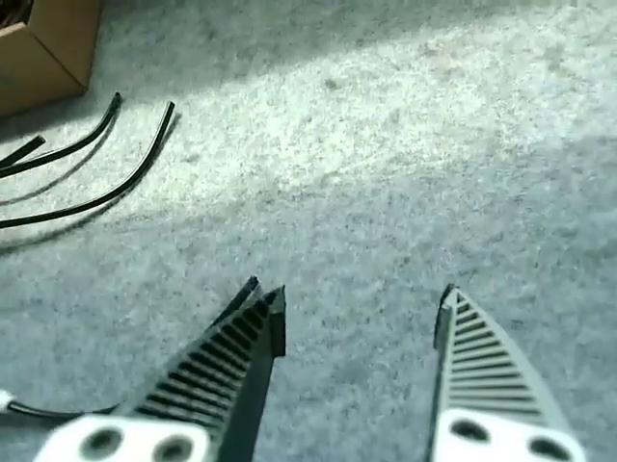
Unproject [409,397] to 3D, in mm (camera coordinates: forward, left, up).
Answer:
(157, -37, -60)

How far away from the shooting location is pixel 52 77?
0.270 m

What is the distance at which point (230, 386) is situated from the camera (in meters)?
0.090

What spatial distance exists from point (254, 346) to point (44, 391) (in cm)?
14.7

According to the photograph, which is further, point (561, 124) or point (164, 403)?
point (561, 124)

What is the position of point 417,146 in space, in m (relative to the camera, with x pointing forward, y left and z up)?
(0.200, -0.051, 0.039)

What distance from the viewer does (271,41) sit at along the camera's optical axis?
0.846ft

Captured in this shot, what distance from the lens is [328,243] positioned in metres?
0.190

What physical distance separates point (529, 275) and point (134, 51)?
0.269 meters

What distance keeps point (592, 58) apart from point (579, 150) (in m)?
0.052

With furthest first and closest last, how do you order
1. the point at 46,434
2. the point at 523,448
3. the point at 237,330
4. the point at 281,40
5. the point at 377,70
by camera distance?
the point at 281,40 > the point at 377,70 > the point at 46,434 > the point at 237,330 > the point at 523,448

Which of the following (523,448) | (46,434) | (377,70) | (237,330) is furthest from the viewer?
(377,70)

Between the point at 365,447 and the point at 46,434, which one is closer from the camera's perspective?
the point at 365,447

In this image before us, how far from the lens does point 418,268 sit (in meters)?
0.175

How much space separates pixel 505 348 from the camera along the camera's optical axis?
0.095m

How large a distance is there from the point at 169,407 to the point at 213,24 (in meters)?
0.258

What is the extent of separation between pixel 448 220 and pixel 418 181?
0.023m

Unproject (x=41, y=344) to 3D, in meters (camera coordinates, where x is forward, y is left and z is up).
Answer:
(0.207, 0.126, -0.054)

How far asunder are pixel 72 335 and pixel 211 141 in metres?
0.117

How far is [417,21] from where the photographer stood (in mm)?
235

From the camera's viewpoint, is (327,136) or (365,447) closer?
(365,447)

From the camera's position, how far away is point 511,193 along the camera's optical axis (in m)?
0.179

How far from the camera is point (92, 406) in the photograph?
18.7cm
